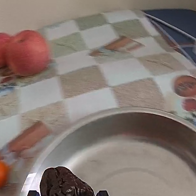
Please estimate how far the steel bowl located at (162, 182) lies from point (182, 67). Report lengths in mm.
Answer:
~181 mm.
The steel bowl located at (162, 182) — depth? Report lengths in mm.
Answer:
~190 mm.
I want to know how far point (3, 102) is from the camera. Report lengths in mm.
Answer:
~281 mm.
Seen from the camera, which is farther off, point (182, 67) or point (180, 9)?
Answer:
Point (180, 9).
